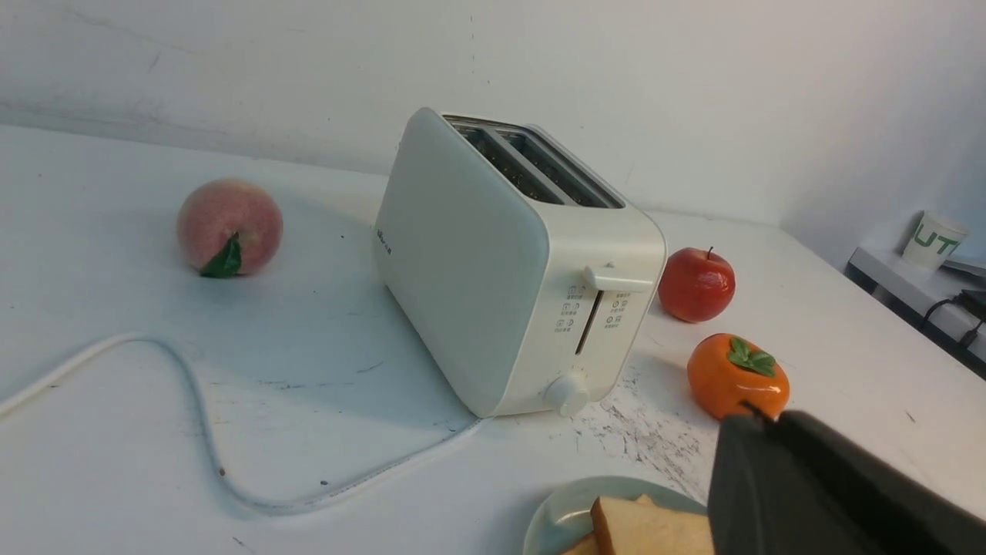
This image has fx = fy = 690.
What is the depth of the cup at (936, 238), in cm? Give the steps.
Real span: about 8.5 cm
Edge pixels: (921, 267), (946, 221)
Span in pixels = sqrt((946 - 921)^2 + (267 - 221)^2) = 52 px
Distance from the camera = focal length * real span / span in pixels = 690 * 8.5 / 52 = 112.8 cm
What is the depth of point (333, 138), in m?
0.802
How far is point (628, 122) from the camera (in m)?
0.925
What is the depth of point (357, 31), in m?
0.739
